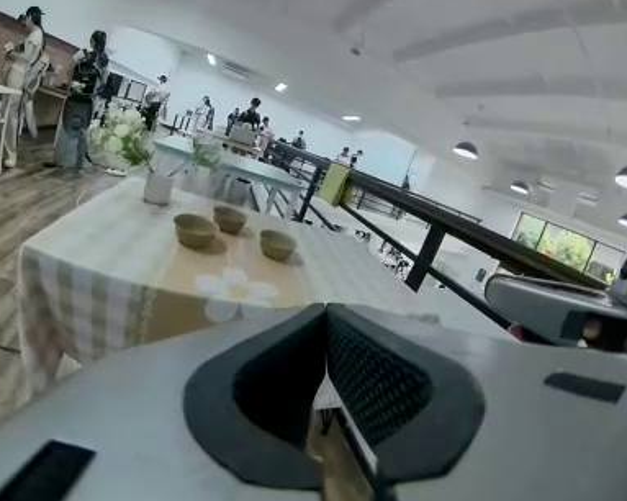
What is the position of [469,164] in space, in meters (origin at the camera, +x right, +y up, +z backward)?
(3.704, 1.871, -4.991)

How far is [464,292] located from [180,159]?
1825 millimetres

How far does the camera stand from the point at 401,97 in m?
4.212

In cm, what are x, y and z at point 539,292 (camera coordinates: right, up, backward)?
(15.0, -3.7, -13.5)

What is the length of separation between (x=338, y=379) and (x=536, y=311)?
0.467 feet

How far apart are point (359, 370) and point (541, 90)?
528.6 centimetres

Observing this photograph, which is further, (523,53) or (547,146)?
(547,146)

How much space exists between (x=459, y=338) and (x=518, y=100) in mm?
5655

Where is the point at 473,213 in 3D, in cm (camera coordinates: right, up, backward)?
(378.4, 71.3, -519.4)

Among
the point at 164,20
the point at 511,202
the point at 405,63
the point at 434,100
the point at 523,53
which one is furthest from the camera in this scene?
the point at 511,202

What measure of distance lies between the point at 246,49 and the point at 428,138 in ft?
13.606

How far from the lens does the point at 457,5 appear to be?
6.263 feet

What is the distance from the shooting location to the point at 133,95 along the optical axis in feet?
12.168

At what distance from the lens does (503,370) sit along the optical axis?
5.5cm

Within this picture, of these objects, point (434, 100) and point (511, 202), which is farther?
point (511, 202)

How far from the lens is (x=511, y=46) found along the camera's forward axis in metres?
2.169

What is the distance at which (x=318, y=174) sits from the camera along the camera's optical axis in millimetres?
2068

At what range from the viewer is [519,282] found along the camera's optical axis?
0.150m

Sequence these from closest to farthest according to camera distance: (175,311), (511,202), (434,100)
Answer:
1. (175,311)
2. (434,100)
3. (511,202)

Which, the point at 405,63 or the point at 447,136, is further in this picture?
the point at 447,136

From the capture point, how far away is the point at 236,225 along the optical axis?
0.697 m

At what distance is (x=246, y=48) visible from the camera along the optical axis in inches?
126.74

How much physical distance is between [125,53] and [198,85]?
1753 mm
